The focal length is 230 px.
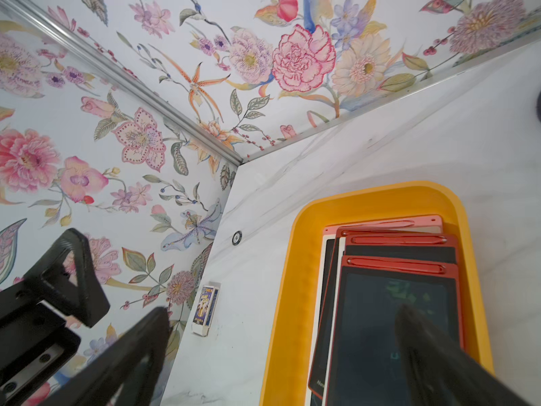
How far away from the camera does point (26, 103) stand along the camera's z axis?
20.77 inches

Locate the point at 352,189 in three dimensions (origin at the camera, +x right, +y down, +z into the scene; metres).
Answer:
(0.161, -0.025, 0.437)

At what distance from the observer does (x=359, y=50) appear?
42.7 cm

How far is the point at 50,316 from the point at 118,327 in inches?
20.72

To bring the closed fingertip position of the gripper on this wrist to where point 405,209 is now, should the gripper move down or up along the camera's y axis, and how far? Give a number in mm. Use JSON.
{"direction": "up", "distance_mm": 39}

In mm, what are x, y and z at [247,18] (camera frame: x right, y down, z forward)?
(-44, -340, 438)

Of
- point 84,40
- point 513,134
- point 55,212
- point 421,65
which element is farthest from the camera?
point 84,40

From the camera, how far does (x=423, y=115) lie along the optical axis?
15.50 inches

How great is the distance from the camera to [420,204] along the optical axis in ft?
0.983

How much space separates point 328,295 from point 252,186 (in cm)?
43.3

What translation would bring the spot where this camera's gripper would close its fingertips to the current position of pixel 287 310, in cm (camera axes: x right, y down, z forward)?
(2.3, 10.9, 26.3)

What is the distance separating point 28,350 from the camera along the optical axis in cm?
16.8

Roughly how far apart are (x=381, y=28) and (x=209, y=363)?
2.371 ft

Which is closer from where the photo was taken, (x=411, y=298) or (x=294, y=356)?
(x=411, y=298)

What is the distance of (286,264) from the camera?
0.382 metres

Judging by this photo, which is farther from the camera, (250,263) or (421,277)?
(250,263)

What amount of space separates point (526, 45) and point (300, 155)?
43.4 centimetres

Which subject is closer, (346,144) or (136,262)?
(346,144)

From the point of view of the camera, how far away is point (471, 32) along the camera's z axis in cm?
35.5

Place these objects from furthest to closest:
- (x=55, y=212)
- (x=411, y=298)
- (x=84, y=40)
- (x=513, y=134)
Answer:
(x=84, y=40) > (x=55, y=212) > (x=513, y=134) > (x=411, y=298)

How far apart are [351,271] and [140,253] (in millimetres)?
584

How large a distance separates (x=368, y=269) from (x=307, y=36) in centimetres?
41.4

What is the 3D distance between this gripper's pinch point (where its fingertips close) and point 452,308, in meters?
0.241

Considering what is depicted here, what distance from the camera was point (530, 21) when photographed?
323mm

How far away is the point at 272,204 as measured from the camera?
23.88 inches

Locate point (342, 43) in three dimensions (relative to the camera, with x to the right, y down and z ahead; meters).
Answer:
(0.141, -0.290, 0.426)

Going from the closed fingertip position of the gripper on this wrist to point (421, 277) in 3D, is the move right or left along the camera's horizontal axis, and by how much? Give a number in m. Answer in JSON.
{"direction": "right", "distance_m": 0.175}
